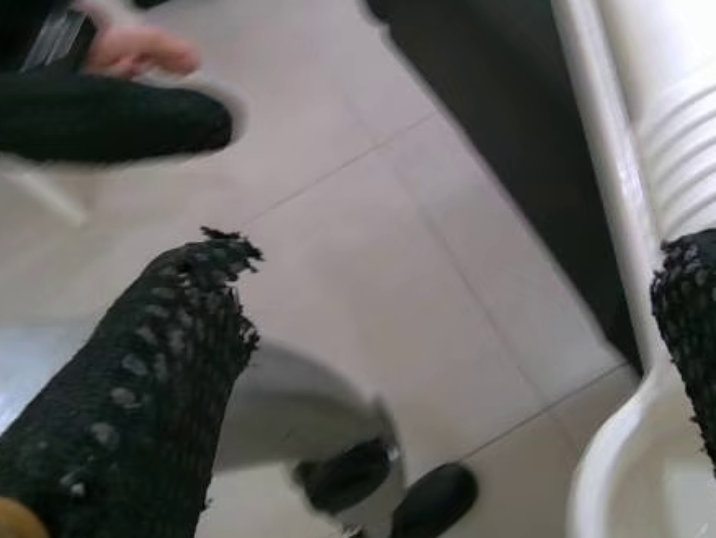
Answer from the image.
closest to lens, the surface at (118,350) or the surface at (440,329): The surface at (118,350).
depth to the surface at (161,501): 0.07 m.
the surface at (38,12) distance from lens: 0.20 m.
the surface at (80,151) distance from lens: 0.17 m.
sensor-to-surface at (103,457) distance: 0.06 m.
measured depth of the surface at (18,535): 0.06 m.
